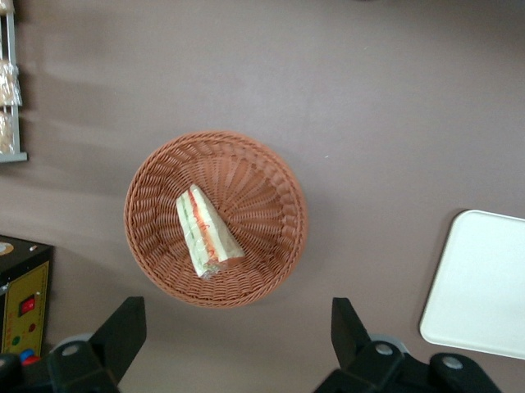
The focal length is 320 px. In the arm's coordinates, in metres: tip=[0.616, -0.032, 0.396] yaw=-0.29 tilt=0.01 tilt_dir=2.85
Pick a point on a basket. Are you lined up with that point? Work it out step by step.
Basket: at (248, 183)
Spot straight below the gripper: (259, 194)
Gap right in the picture ≈ -0.017 m
Gap up in the picture ≈ 0.019 m
Picture right, in the arm's axes = (cos(yaw), sin(yaw)) = (cos(-0.29), sin(-0.29)) = (0.958, -0.286)
Picture up, in the arm's axes = (-sin(yaw), cos(yaw)) = (0.286, 0.958)
Move = gap right × picture right + gap up × picture up = -0.017 × (0.958, -0.286) + 0.019 × (0.286, 0.958) = (-0.011, 0.023) m
Goal = tip + move = (0.616, -0.032) + (-0.011, 0.023) = (0.605, -0.009) m
Distance to move = √((-0.011)² + 0.023²) = 0.025 m
Lined up (within 0.02 m)? 0.025 ≥ 0.02, so no
